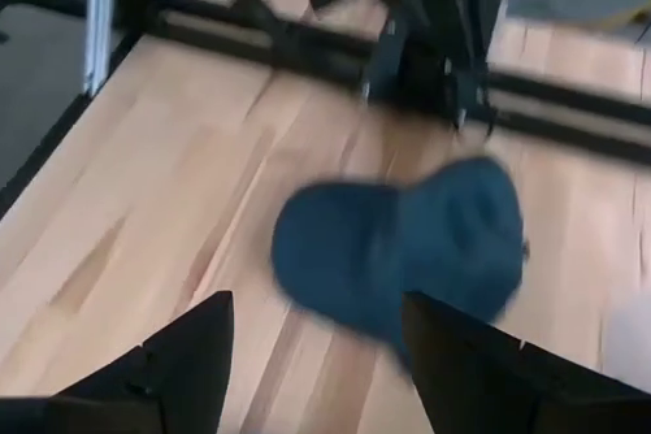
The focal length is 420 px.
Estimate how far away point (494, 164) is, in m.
0.361
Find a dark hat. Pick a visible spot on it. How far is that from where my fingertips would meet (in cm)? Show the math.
Where the fingertips would meet: pixel (326, 305), depth ≈ 10.9 cm
Dark hat: pixel (376, 241), depth ≈ 34.9 cm
Ahead = object depth - fingertip depth = 34.9 - 10.9 = 24.0 cm
Right of the fingertips ≈ 6.5 cm
Down from the fingertips ≈ -1.3 cm
Total distance = √(ahead² + right² + down²) = √(24.0² + 6.5² + (-1.3)²) = 24.9 cm
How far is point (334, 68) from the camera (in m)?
0.495
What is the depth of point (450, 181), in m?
0.356
